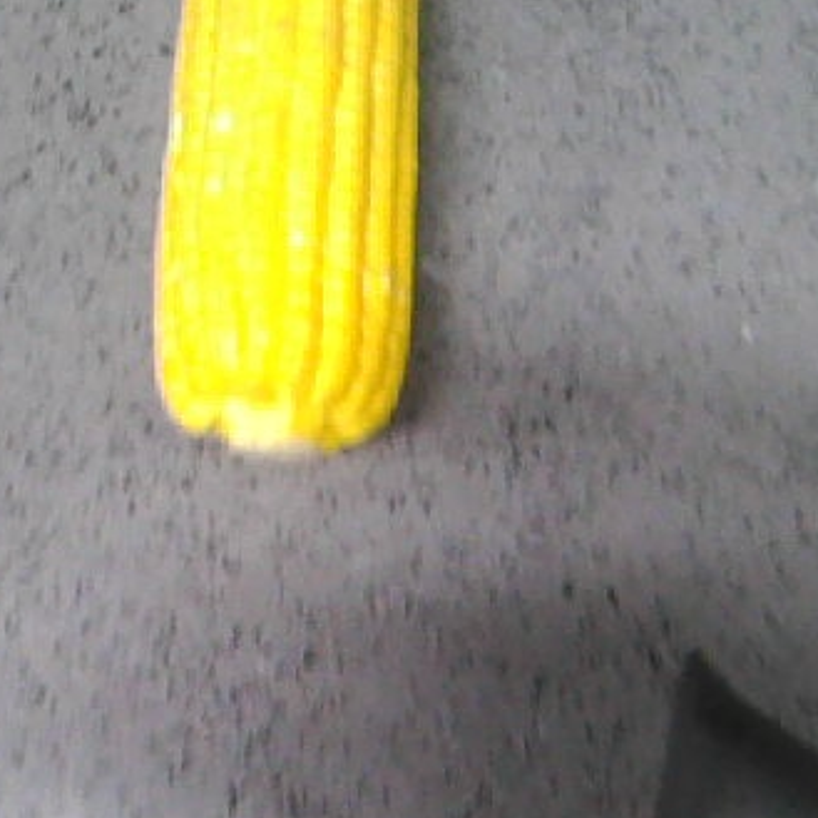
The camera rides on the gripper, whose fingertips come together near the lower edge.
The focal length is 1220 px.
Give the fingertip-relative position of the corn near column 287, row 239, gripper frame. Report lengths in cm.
Approximately 0.2 cm to the left, 2.9 cm up and 13.0 cm forward.
